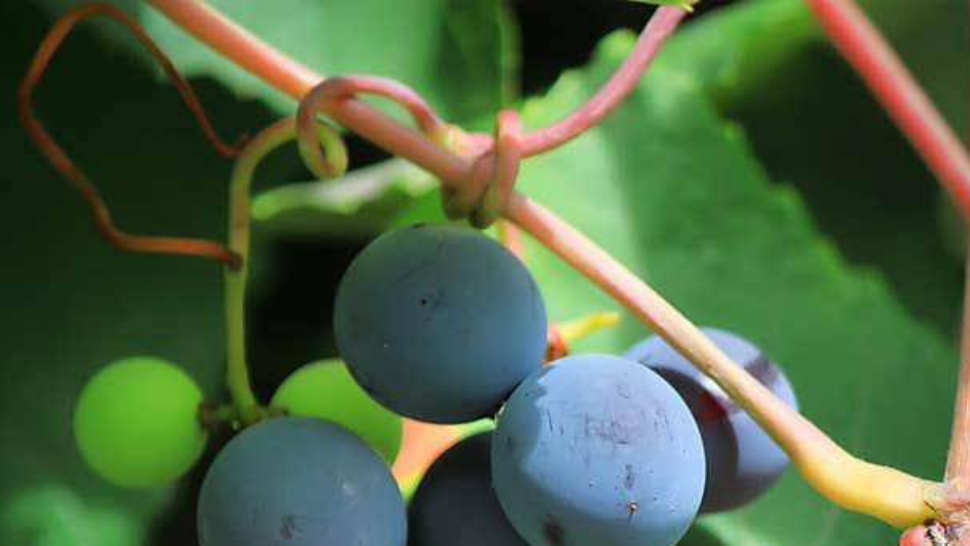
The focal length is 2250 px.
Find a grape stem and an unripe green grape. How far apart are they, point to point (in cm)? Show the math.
Grape stem: at (241, 262), depth: about 15.3 cm
Unripe green grape: at (140, 423), depth: about 15.4 cm
Offset in the image plane: about 1.3 cm
Depth offset = 15.4 - 15.3 = 0.1 cm
Total distance = sqrt(offset in the image plane^2 + depth offset^2) = sqrt(1.3^2 + 0.1^2) = 1.3 cm
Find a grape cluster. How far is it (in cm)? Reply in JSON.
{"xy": [485, 488], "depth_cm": 15.6}
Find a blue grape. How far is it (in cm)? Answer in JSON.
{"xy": [598, 463], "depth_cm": 14.3}
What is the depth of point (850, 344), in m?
0.183
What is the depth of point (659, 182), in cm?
18.8
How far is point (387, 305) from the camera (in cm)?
14.8
